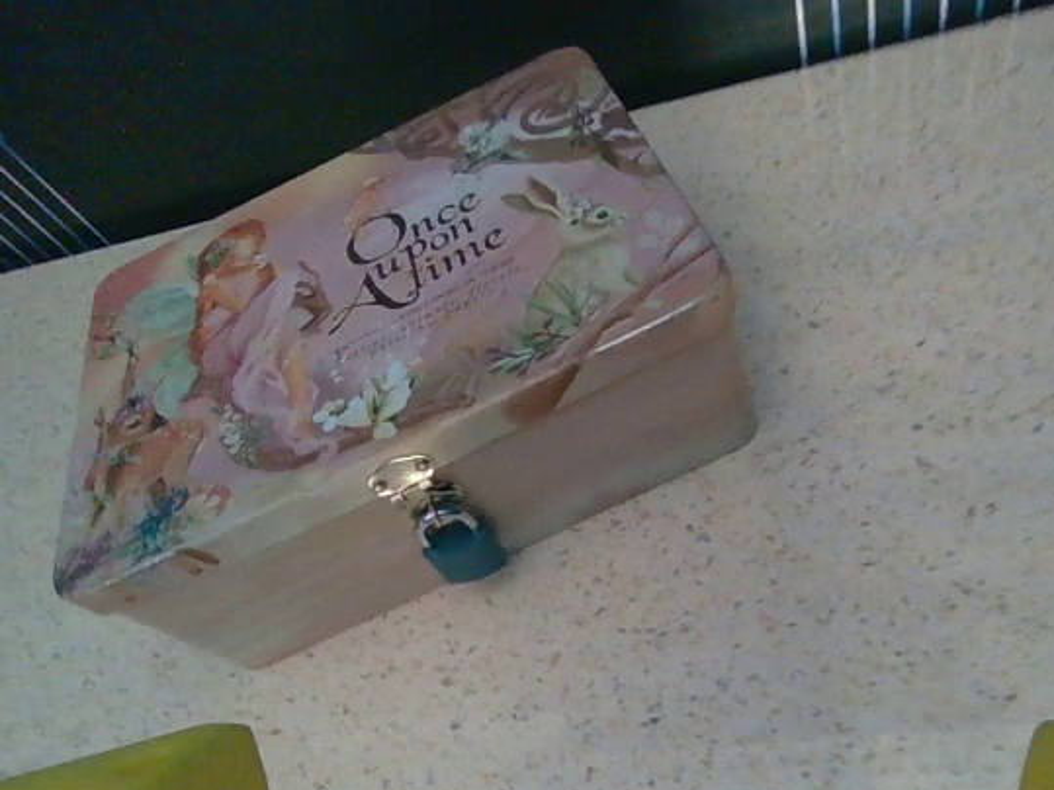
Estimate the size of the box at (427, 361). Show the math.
Physical size ≈ 24.2 cm
Opposite edges: (59, 543), (701, 227)
Size in the image = √((701 - 59)² + (543 - 227)²) = 716 px
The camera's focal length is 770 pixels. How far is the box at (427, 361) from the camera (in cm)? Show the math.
Distance from the camera = focal length · physical size / size in the image = 770 · 24.2 / 716 = 26.0 cm
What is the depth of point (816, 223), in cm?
35.5
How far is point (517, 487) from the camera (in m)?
0.274
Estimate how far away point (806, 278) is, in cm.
34.0
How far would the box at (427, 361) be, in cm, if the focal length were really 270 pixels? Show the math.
Distance from the camera = focal length · physical size / size in the image = 270 · 24.2 / 716 = 9.1 cm
